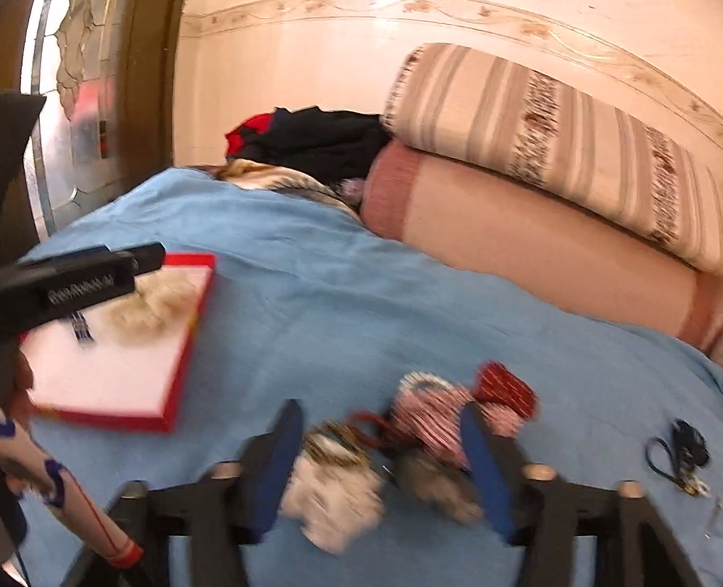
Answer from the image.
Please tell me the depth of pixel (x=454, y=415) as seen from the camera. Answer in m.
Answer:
0.221 m.
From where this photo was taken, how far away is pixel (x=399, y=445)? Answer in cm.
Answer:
24.0 cm.
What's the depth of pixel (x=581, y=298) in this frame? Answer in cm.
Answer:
50.9 cm.
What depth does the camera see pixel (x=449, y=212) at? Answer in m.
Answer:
0.561 m.
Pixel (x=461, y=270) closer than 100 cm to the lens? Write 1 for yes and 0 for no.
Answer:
1
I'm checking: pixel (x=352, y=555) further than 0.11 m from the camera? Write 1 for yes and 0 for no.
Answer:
1
